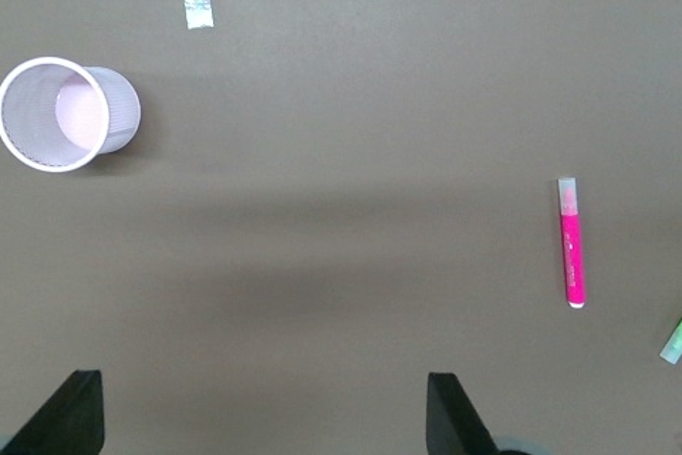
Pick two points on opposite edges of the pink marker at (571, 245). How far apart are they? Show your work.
Real size ≈ 13.3 cm
Edges: (566, 178), (576, 308)
Size in the image = √((576 - 566)² + (308 - 178)²) = 130 px
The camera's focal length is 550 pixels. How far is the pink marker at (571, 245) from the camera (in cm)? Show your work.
Depth = focal length · real size / size in the image = 550 · 13.3 / 130 = 56.3 cm
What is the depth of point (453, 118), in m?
0.528
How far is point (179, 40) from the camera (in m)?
0.518
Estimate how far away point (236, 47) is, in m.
0.518
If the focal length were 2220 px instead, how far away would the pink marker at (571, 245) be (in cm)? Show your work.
Depth = focal length · real size / size in the image = 2220 · 13.3 / 130 = 227.1 cm
